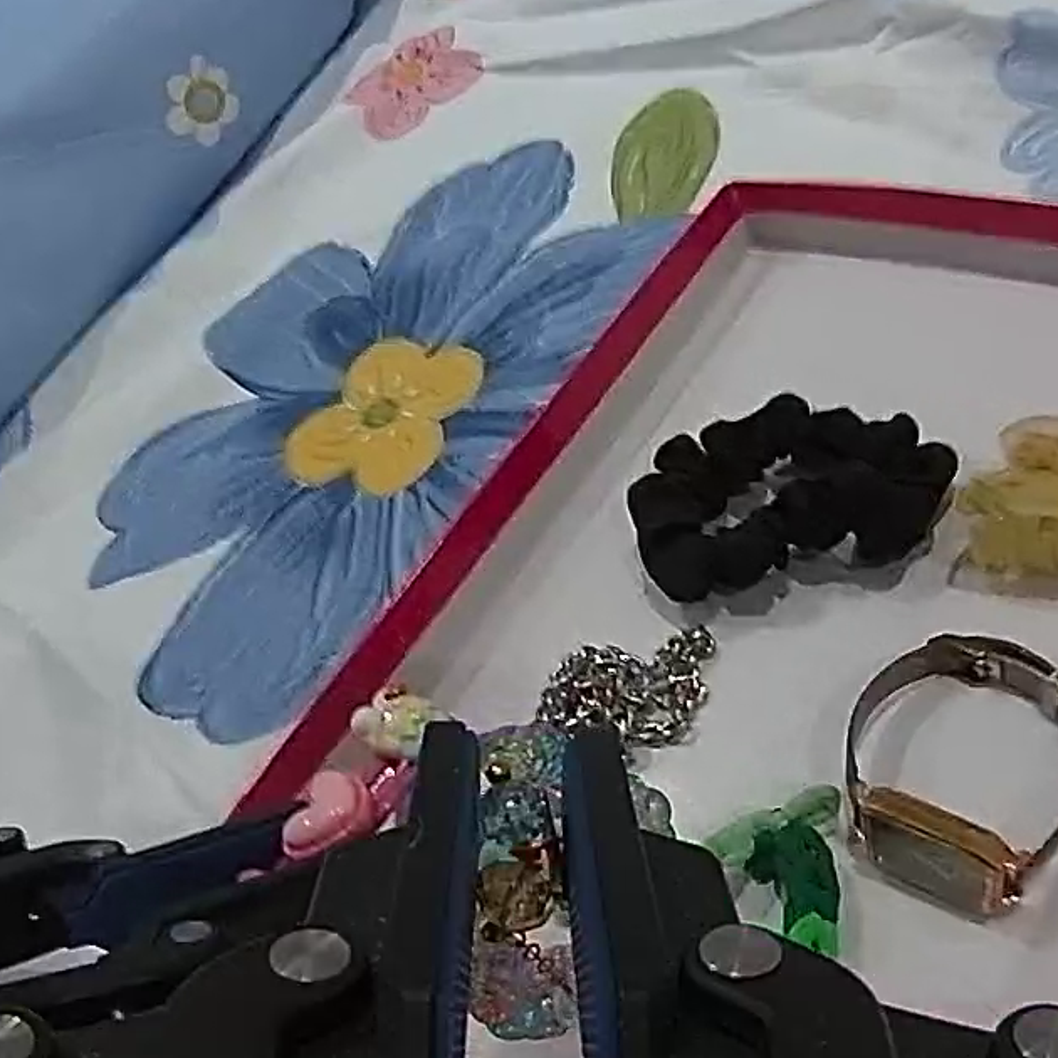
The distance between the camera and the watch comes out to 18.3 centimeters.
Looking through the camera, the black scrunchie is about 25.1 centimeters away.
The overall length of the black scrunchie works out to 8.8 centimeters.
